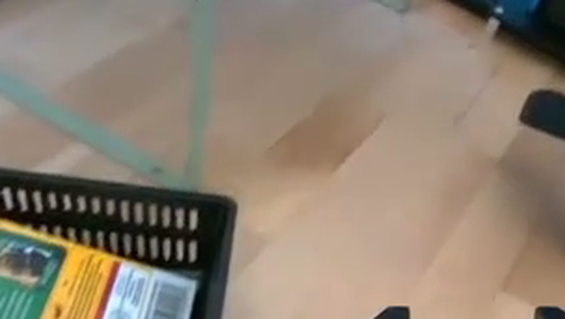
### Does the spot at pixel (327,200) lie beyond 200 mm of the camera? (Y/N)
Y.

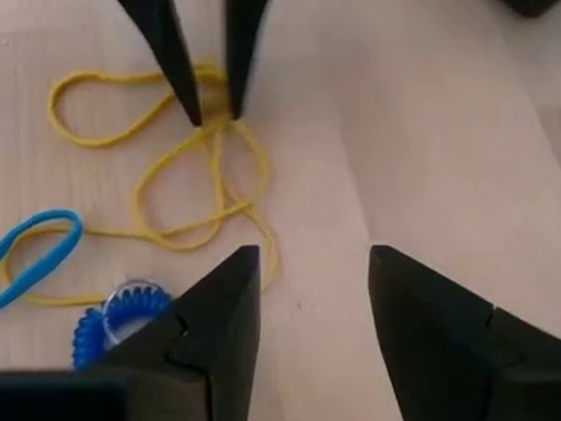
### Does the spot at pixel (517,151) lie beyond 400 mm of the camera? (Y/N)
N.

